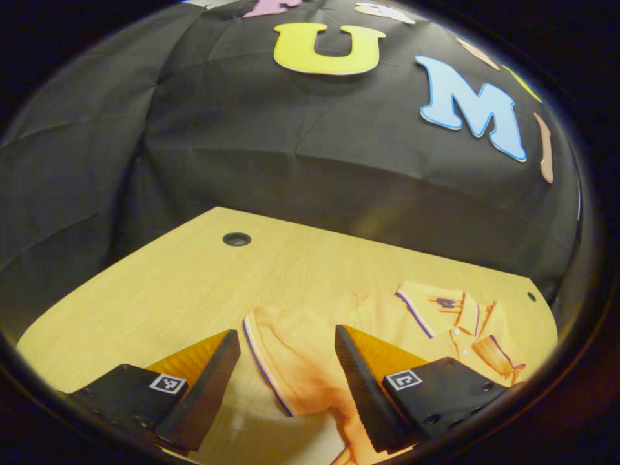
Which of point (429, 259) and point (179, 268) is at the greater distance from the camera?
Point (429, 259).
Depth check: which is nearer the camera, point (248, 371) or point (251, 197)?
Point (248, 371).
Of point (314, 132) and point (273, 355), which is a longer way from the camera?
Point (314, 132).
